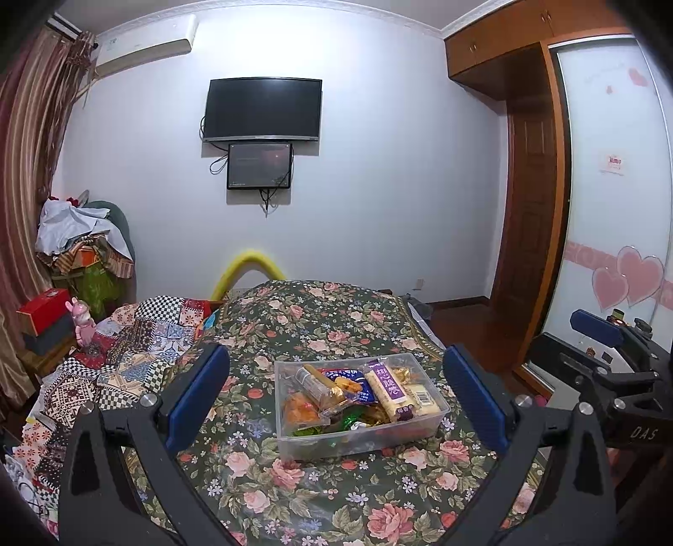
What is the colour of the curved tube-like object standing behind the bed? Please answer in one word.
Yellow
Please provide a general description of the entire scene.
The photo shows a bedroom with a bed covered in a dark floral fabric, on which a clear plastic container of packaged items rests. Two dark screens and an air conditioner are mounted on the pale walls, with a curtain on the left and a sliding door decorated with pink hearts on the right. Parts of black robotic grippers with blue pads are visible in the foreground.
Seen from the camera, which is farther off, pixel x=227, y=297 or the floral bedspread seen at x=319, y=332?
Pixel x=227, y=297.
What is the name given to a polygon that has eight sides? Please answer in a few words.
An octagon.
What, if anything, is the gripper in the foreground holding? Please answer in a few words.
Nothing; it is empty.
